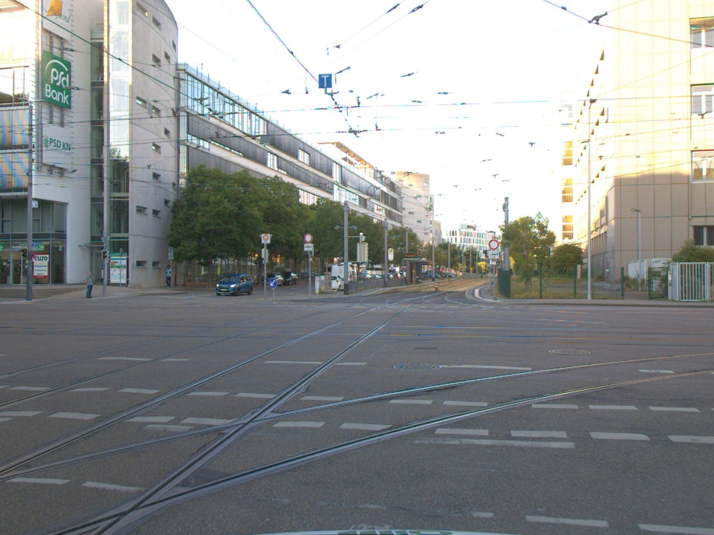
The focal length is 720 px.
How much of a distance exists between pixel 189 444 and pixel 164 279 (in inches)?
2385

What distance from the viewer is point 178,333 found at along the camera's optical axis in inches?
780

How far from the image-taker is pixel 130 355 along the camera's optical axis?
47.2 ft

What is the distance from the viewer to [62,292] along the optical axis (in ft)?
170

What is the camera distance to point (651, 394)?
376 inches

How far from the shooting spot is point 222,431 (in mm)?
7321

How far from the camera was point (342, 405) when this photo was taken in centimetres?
875

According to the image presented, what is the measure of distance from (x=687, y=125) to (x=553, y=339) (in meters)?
42.1

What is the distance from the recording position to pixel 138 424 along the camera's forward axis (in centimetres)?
777

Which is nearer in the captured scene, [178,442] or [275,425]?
[178,442]

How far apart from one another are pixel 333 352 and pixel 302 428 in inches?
279

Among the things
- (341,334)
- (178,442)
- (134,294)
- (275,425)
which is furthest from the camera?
(134,294)

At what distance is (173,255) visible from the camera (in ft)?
198

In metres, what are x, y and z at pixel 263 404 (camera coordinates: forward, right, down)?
(8.86, -1.14, 1.61)

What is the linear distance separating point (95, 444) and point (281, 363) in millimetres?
6291

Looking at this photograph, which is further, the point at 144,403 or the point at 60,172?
the point at 60,172

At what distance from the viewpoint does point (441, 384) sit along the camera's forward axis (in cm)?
1023

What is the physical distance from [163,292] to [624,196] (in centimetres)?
3703

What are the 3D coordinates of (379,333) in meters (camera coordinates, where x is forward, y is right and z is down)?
(19.83, 0.60, 1.74)

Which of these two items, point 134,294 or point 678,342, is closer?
point 678,342

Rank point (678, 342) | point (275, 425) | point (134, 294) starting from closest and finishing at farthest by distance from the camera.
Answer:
point (275, 425)
point (678, 342)
point (134, 294)

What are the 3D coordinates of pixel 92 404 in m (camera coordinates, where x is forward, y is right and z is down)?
(8.65, -3.17, 1.57)

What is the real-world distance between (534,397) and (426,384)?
1.73 meters
